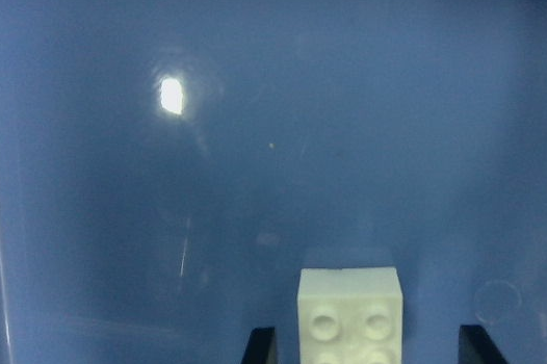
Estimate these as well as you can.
Q: Find the block. Give the pixel, then the depth in mm.
A: (348,328), 167 millimeters
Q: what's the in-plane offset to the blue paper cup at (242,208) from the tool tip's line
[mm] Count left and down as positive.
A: can't see any blue paper cup
